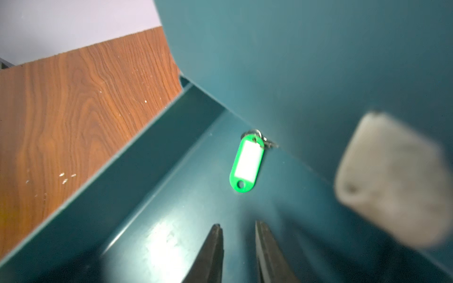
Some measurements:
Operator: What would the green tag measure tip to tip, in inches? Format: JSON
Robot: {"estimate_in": 2.0}
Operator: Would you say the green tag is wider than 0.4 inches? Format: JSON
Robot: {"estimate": true}
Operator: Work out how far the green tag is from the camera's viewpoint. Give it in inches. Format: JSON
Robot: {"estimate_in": 5.8}
